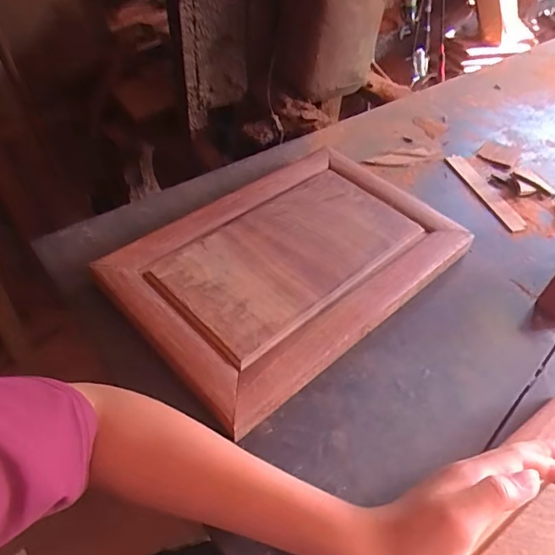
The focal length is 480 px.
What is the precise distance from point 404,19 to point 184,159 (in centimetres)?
133.7

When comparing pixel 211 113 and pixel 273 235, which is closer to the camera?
pixel 273 235

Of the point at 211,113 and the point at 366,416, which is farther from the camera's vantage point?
the point at 211,113

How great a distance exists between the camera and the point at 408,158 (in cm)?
71.4

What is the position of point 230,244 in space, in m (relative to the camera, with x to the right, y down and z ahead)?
(-0.053, -0.037, 0.533)

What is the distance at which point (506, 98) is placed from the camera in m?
0.91

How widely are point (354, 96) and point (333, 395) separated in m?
0.75

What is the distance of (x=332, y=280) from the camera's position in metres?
0.50

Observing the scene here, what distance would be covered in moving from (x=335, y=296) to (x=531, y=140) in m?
0.53

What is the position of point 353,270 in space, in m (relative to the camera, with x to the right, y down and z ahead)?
(0.082, -0.008, 0.514)

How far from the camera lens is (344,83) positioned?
92.7cm

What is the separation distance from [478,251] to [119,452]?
46.7cm

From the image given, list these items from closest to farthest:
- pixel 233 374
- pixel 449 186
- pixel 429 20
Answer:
pixel 233 374 < pixel 449 186 < pixel 429 20

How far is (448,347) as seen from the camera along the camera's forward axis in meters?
0.49

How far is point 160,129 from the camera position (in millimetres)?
1080

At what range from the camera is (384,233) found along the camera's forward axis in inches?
21.87

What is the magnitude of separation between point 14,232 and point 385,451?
4.305ft

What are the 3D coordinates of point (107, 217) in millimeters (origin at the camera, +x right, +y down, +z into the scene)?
(-213, -76, 595)

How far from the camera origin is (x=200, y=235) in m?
0.54

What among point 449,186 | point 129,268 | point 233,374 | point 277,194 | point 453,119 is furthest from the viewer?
point 453,119

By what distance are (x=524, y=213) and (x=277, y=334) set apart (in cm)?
41.3

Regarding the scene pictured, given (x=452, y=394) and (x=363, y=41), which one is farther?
(x=363, y=41)

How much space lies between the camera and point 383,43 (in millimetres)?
2005
